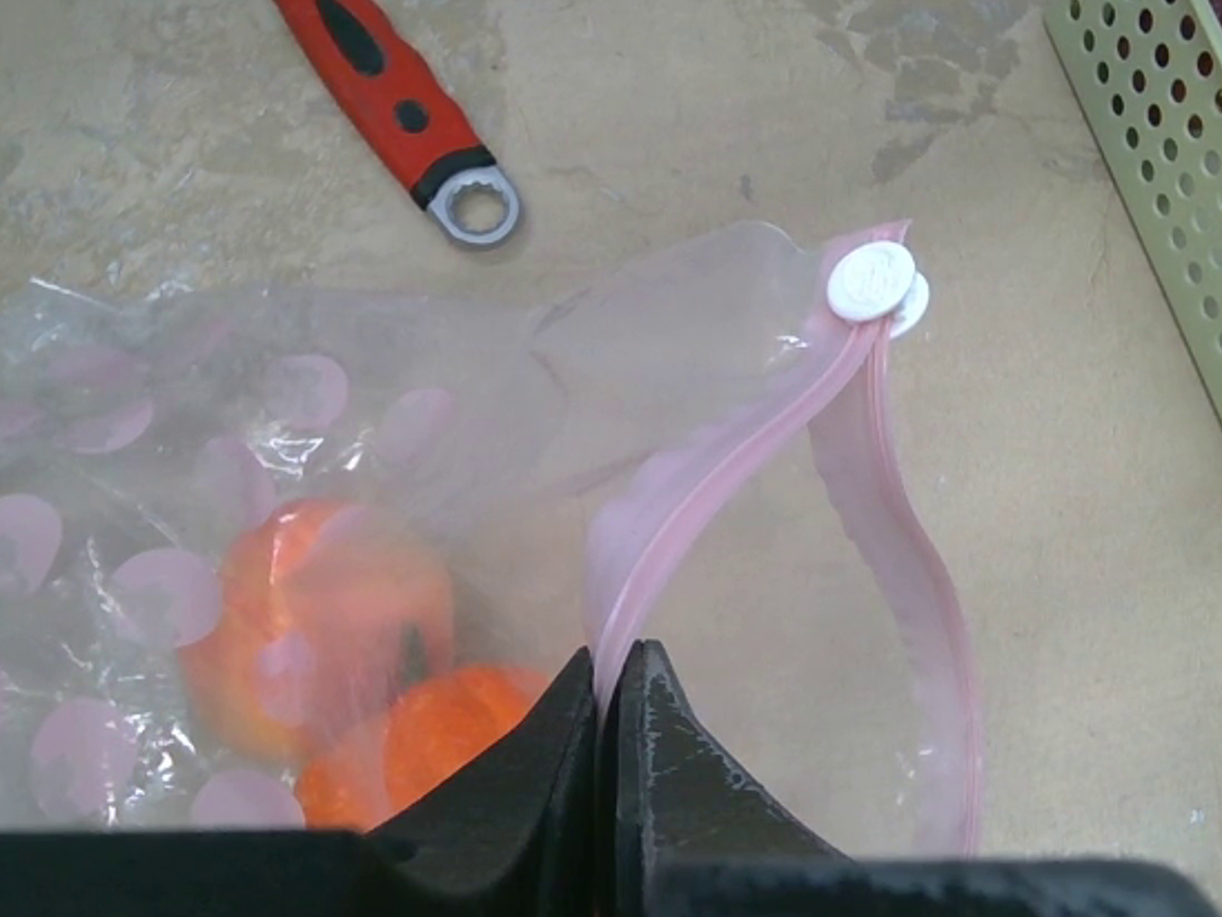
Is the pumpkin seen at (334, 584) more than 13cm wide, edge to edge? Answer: No.
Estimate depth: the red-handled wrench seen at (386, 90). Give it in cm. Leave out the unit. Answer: 35.1
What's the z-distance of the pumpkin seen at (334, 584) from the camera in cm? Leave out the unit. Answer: 28.0
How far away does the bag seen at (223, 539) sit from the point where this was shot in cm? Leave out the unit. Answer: 29.8
